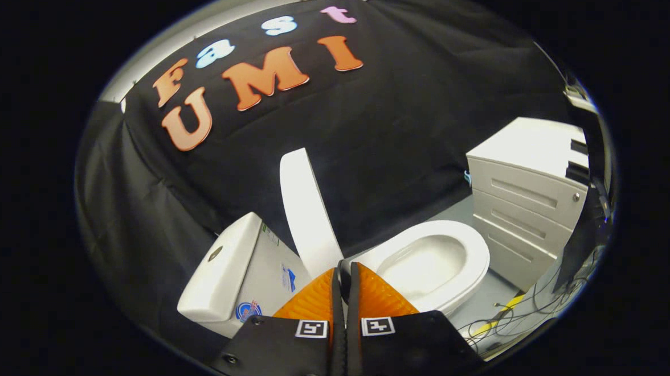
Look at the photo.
[request] Where along the depth axis is the black cloth wall located at (408, 125), counting from the camera?
[reply] The camera depth at the black cloth wall located at (408, 125) is 92.6 centimetres.
[request] What's the range from the camera to the cistern located at (231, 268)?
[reply] The camera's distance to the cistern located at (231, 268) comes out to 23.9 centimetres.
[request] what is distance of pixel (446, 155) to the camera
[reply] The estimated depth of pixel (446, 155) from the camera is 100.8 centimetres.
[request] Seen from the camera, which is farther off, pixel (413, 202) or pixel (294, 105)?
[reply] Checking pixel (413, 202) against pixel (294, 105), the farther from the camera turns out to be pixel (413, 202).
[request] Which of these two is further from the camera: pixel (233, 150), pixel (478, 143)?
[reply] In this photo, of pixel (233, 150) and pixel (478, 143), the more distant one is pixel (478, 143).
[request] Can you estimate how far the cistern located at (231, 268) is from the black cloth wall located at (408, 125)?
[reply] Straight-line distance, the black cloth wall located at (408, 125) to the cistern located at (231, 268): 104.3 centimetres.
[request] Depth estimate for pixel (412, 83), please.
[reply] Pixel (412, 83) has a depth from the camera of 86.3 centimetres.
